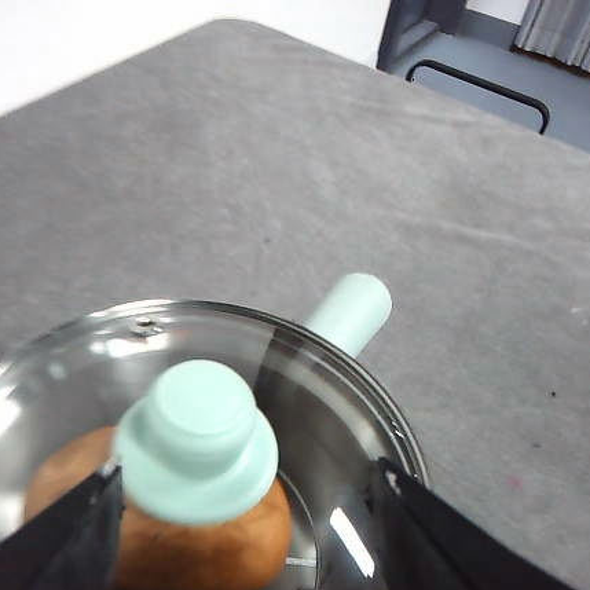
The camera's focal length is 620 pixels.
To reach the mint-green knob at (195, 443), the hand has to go left.
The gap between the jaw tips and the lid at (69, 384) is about 12 cm.
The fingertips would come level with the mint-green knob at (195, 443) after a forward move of 4 cm.
